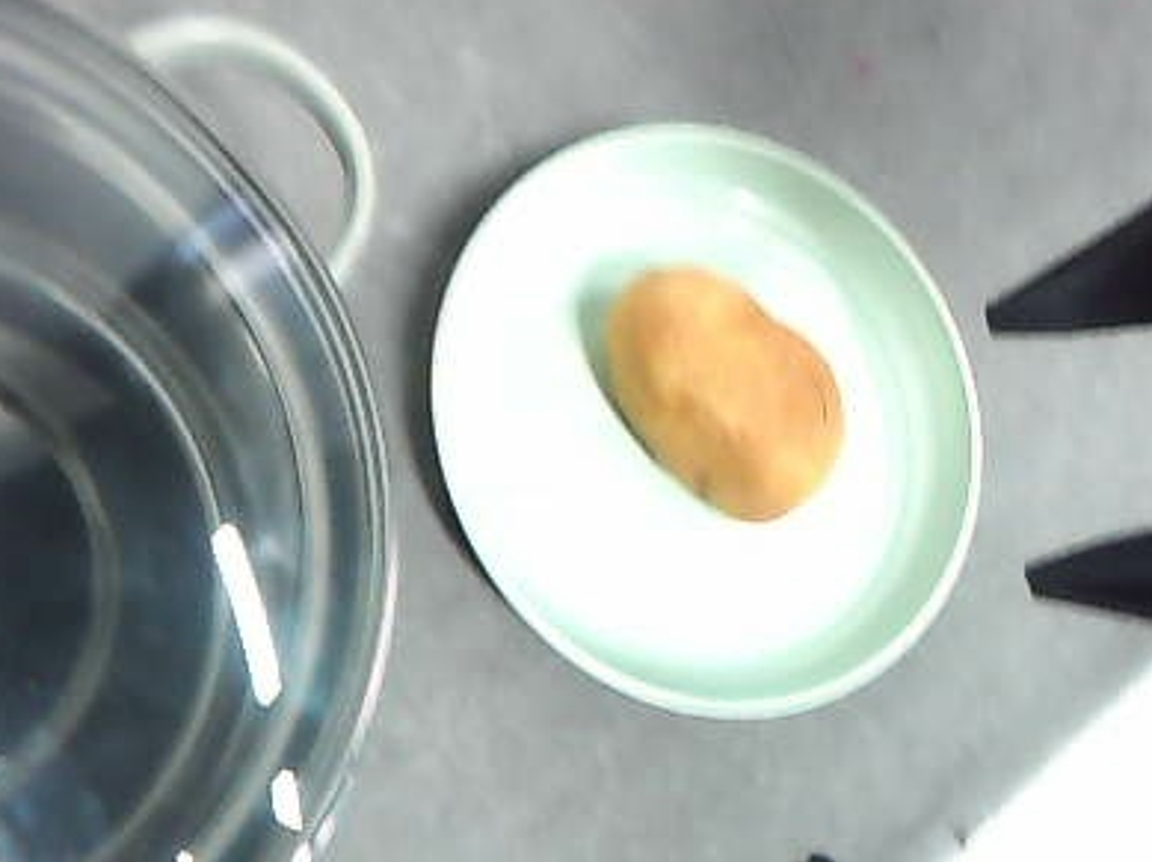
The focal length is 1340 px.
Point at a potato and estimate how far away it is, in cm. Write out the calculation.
Pixel: (724, 386)
Edges: (616, 304), (825, 478)
Size in pixels = sqrt((825 - 616)^2 + (478 - 304)^2) = 272 px
Real size ≈ 9.1 cm
Distance = focal length * real size / size in pixels = 1340 * 9.1 / 272 = 44.8 cm
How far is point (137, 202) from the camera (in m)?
0.305
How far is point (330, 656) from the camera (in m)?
0.293
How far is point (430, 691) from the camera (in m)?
0.435
